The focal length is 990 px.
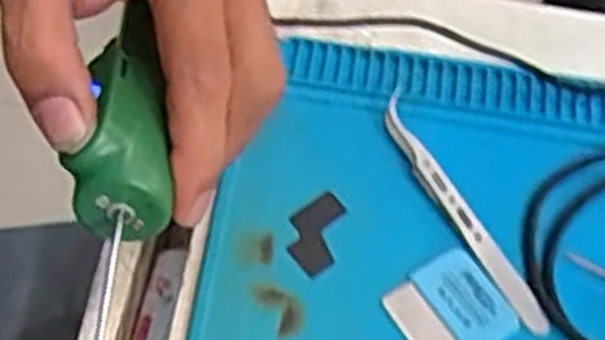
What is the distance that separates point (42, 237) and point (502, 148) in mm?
297

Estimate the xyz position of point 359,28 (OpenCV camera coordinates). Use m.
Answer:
(0.025, -0.063, 0.436)

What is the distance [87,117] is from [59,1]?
0.040 m

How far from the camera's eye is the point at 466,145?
42.7 centimetres

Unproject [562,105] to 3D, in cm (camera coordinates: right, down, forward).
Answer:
(11.4, -2.9, 44.2)

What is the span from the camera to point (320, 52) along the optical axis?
17.95 inches

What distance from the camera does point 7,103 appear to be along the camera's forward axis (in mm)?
1365

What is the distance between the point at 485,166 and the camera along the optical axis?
0.420 meters

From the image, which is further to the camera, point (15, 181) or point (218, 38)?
point (15, 181)

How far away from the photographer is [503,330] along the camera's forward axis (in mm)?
386

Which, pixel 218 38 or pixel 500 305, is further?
pixel 500 305

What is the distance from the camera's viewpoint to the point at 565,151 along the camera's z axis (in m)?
0.427

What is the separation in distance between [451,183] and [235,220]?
89 millimetres

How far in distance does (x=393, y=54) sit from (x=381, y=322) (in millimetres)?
128

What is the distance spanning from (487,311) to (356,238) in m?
0.058

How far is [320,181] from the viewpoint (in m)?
0.416

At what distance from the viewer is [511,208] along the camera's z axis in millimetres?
412

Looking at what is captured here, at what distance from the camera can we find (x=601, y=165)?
0.425 metres

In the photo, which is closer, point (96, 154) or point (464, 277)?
point (96, 154)

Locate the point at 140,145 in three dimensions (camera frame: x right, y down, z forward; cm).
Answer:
(-5.4, -0.8, 32.5)

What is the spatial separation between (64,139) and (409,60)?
0.184 meters

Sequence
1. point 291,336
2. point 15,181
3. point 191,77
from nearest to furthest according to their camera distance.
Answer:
point 191,77, point 291,336, point 15,181

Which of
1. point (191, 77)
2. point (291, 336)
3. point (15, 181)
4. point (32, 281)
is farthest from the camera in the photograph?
point (15, 181)
